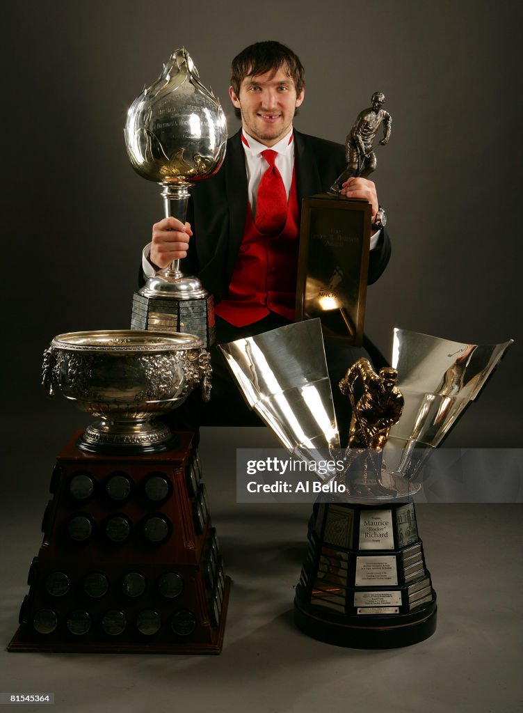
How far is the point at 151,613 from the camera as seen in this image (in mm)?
2285

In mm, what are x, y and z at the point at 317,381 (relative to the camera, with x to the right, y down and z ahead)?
(155, 70, 2598)

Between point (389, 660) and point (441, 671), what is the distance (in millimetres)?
126

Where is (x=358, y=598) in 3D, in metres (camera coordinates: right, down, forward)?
(0.24, 0.59, 2.29)

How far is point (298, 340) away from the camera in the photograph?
2602mm

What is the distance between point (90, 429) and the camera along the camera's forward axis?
93.0 inches

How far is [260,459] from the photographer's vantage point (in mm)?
3678

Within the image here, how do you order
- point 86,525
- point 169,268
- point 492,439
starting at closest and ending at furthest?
point 86,525
point 169,268
point 492,439

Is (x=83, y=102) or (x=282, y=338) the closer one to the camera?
(x=282, y=338)

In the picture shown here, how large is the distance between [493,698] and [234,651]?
624 mm

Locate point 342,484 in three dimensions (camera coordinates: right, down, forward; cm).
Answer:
(20, 32, 235)

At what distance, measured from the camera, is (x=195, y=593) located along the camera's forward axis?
2289 millimetres

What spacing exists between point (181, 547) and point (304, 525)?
3.30 feet

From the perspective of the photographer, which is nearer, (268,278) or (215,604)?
(215,604)

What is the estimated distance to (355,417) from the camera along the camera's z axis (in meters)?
2.38

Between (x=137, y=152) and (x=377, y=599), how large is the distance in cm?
132

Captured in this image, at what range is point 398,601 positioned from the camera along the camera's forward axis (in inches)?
90.9

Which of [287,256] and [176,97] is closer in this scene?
[176,97]

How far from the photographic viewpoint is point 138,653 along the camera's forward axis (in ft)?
7.50

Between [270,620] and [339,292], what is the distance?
1.01 metres

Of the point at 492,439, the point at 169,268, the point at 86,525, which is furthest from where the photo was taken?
the point at 492,439

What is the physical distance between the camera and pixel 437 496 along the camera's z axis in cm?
345

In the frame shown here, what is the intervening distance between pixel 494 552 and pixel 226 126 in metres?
1.55
